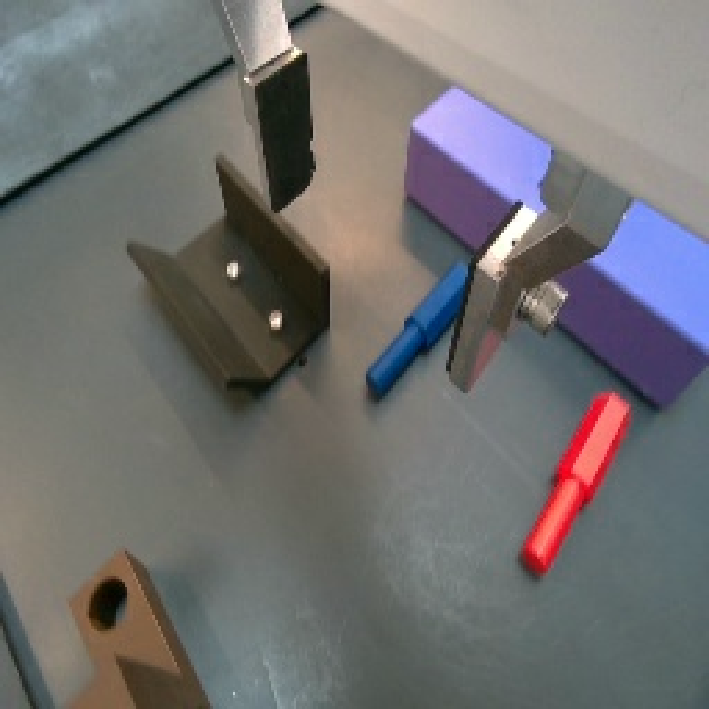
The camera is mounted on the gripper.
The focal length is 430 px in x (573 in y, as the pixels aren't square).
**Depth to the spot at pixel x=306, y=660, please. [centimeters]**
approximately 23 cm

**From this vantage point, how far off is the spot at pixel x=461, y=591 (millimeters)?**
approximately 243 mm

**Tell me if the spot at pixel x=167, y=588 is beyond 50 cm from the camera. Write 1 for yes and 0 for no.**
0

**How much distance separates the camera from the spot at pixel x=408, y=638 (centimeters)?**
approximately 23 cm

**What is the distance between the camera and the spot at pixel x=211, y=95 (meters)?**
approximately 0.44 m

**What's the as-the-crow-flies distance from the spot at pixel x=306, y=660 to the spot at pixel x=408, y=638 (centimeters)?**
approximately 6 cm

